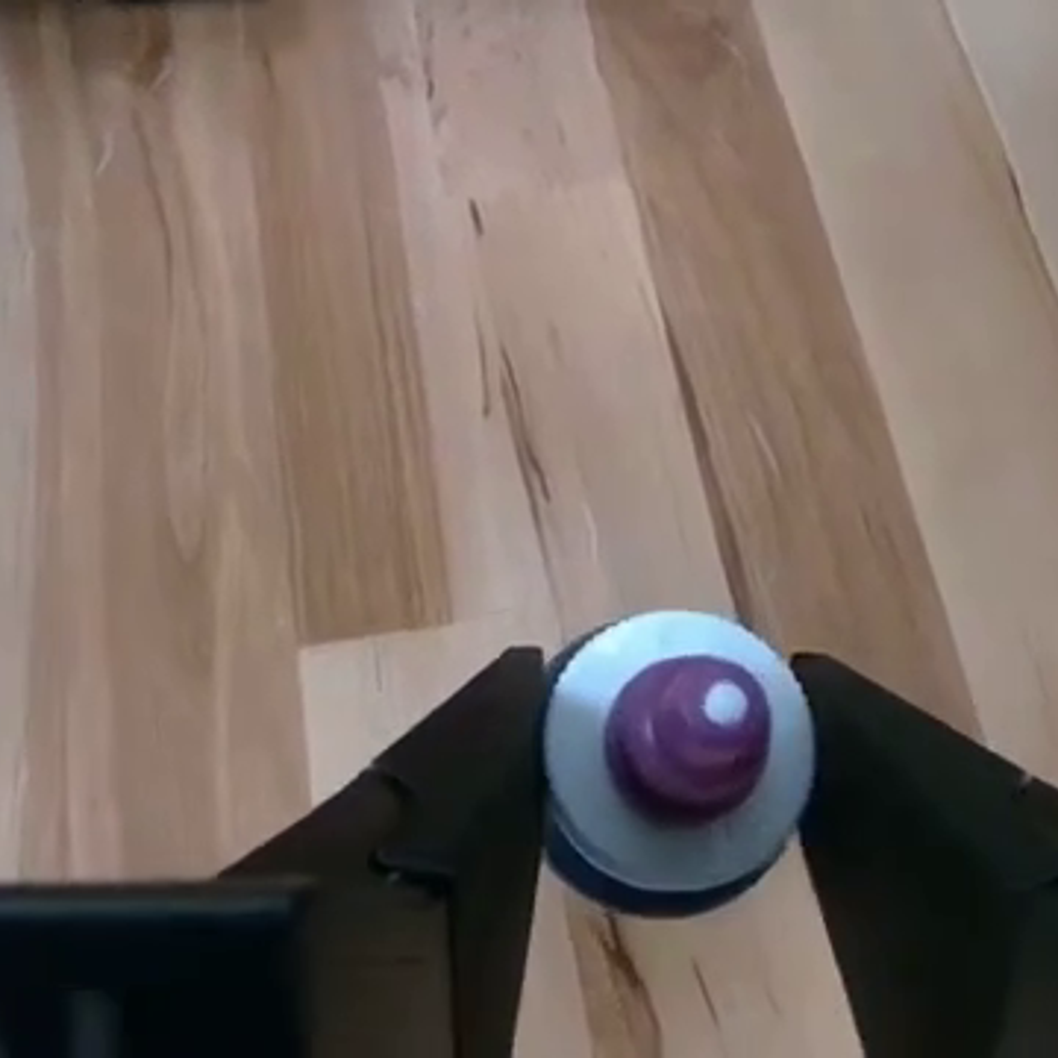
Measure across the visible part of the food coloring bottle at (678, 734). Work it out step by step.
True size ≈ 3.0 cm
Opposite edges: (678, 612), (678, 915)
Apparent size = 915 - 612 = 303 px
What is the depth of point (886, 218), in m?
0.23
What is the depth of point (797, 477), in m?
0.21
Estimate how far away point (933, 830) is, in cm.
7.2
